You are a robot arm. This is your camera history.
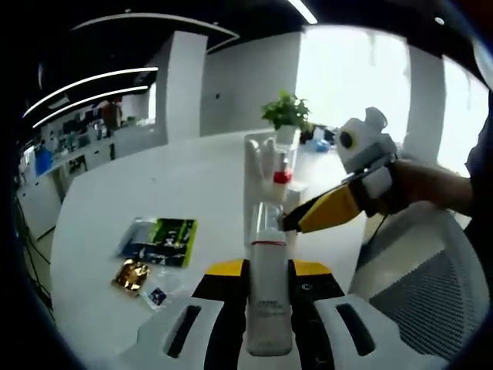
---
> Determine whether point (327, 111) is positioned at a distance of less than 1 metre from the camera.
no
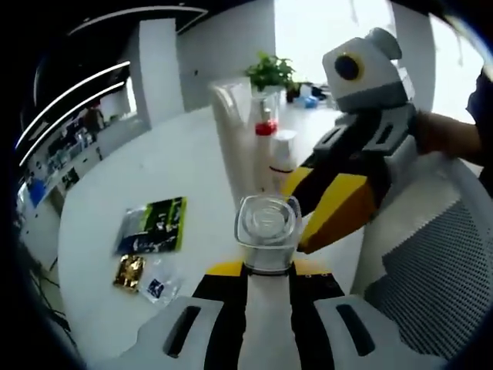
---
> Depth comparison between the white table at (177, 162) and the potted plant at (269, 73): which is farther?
potted plant
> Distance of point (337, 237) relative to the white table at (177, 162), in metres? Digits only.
0.442
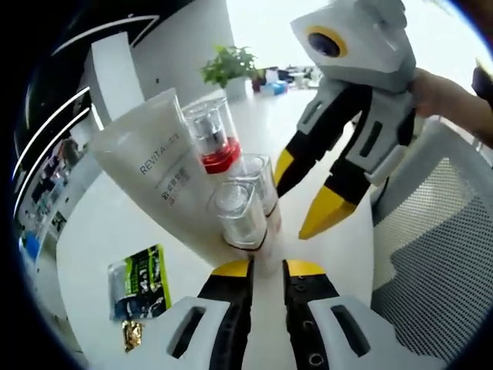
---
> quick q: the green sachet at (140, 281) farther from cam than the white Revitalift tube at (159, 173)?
yes
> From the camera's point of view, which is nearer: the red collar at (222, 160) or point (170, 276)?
red collar at (222, 160)
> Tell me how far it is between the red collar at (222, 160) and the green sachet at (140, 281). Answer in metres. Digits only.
0.233
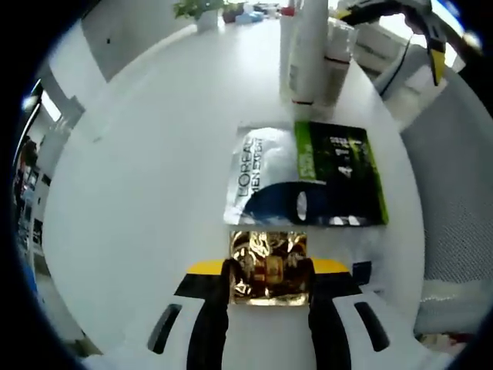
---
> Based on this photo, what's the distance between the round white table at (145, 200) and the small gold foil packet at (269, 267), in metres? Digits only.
0.147
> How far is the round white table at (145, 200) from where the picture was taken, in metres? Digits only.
0.149
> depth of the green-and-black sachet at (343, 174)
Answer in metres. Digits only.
0.146
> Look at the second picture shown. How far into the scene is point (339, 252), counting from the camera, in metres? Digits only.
0.183
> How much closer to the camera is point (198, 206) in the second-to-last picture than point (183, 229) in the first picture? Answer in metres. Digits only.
0.190
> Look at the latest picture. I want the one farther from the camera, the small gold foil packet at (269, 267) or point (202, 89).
point (202, 89)
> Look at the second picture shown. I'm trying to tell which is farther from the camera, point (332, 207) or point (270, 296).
point (270, 296)
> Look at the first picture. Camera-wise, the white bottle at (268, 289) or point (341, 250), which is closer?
white bottle at (268, 289)
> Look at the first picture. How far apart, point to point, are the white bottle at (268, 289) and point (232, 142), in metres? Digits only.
1.008
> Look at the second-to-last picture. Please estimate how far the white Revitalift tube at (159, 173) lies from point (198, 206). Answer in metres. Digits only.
0.032
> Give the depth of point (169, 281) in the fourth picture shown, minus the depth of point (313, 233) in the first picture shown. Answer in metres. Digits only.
-0.186
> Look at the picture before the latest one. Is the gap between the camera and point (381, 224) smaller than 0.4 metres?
yes
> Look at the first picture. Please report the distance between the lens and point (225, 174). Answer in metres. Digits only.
0.531
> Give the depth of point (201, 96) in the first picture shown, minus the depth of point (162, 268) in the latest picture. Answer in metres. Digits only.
2.405
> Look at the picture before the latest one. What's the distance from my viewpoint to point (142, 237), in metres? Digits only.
0.233
